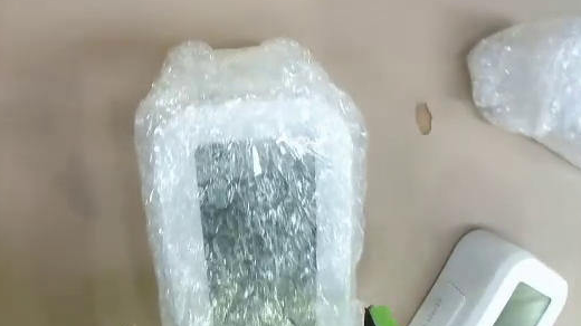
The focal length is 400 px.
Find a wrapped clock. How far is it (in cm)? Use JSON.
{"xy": [249, 241], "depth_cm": 15.1}
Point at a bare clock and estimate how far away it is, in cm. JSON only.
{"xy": [489, 319], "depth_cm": 18.1}
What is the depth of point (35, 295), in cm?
20.8
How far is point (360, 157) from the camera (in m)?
0.148
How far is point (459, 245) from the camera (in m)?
0.207
